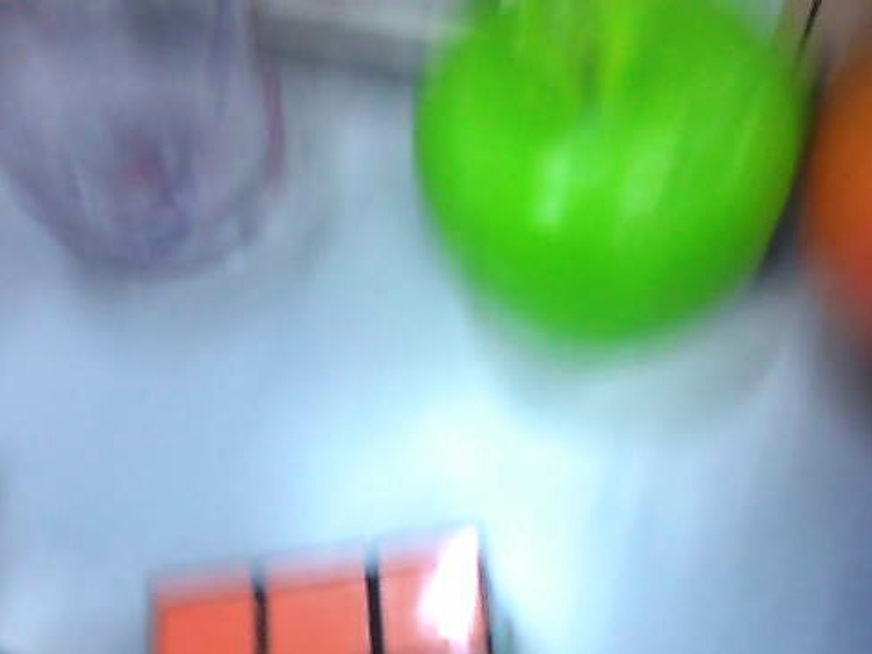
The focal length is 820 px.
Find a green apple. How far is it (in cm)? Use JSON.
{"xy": [611, 143], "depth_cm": 15.3}
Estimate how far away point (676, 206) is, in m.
0.154
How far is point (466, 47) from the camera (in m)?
0.174
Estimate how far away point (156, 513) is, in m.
0.213
